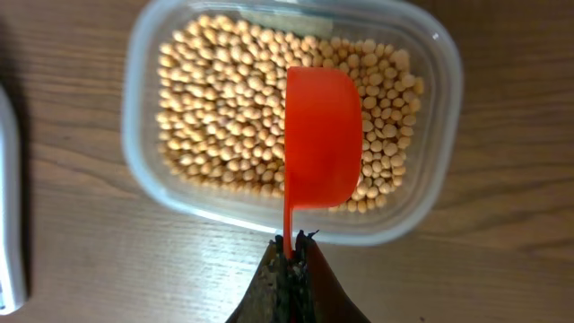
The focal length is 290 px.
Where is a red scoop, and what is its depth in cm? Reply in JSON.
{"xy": [324, 125], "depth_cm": 9.9}
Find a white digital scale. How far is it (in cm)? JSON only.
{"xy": [16, 292], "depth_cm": 24.3}
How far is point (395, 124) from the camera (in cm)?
15.7
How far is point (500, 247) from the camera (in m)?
0.20
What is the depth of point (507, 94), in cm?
19.2
